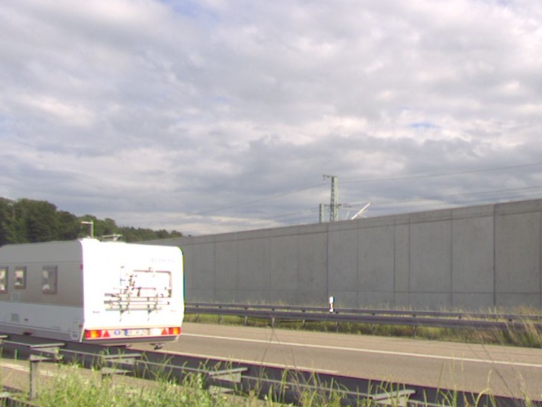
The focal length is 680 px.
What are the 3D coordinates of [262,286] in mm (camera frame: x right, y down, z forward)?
(-134, 1507, 12627)

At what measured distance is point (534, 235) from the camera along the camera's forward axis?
25642 millimetres

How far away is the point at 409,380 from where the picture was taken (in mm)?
10913

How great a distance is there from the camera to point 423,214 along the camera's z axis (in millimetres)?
30158

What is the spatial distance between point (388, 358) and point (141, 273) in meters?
6.23

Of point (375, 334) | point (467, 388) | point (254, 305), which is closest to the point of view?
point (467, 388)

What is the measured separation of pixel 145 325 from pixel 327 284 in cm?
2363

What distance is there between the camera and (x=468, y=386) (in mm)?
10100

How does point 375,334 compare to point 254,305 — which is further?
point 375,334

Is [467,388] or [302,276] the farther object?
[302,276]

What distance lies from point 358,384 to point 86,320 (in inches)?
215

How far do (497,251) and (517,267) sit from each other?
1206 millimetres

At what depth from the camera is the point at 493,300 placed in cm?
2684

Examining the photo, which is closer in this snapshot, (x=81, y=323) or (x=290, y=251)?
(x=81, y=323)

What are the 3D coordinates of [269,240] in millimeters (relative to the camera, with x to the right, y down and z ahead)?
(-2, 2062, 38447)

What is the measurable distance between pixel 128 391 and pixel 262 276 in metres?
3.44

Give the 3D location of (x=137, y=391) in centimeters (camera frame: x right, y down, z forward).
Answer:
(-194, 268, 1014)

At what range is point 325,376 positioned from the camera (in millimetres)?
11626

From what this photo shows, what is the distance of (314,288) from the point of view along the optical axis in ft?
116

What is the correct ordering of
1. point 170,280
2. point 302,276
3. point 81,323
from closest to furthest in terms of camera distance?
point 170,280 → point 81,323 → point 302,276

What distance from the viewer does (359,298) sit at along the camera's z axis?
1289 inches

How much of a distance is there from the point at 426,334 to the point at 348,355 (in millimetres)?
7379

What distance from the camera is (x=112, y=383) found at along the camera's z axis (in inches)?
430
